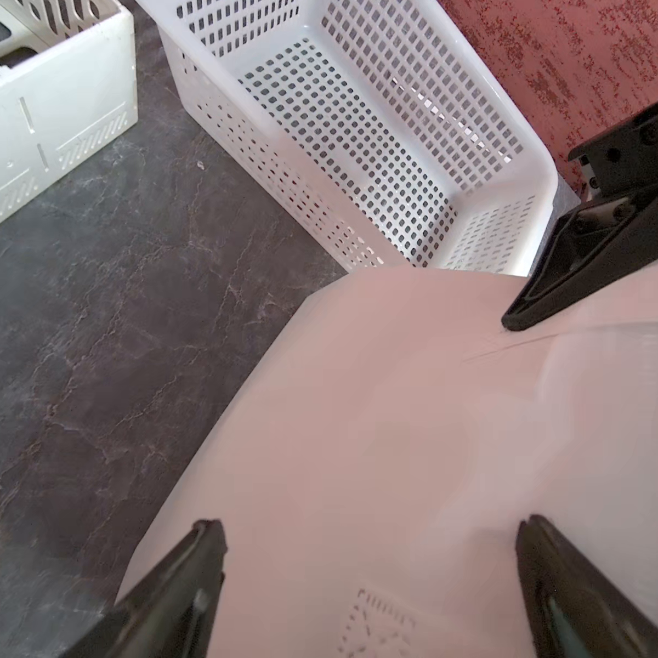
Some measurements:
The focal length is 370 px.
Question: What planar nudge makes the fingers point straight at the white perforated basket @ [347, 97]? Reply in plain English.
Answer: Needs 2.5 centimeters left and 11.5 centimeters up to point at the white perforated basket @ [347, 97].

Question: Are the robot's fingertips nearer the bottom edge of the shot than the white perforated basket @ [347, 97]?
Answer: Yes.

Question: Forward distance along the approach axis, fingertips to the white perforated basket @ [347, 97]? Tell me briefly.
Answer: Approximately 41.3 centimeters.

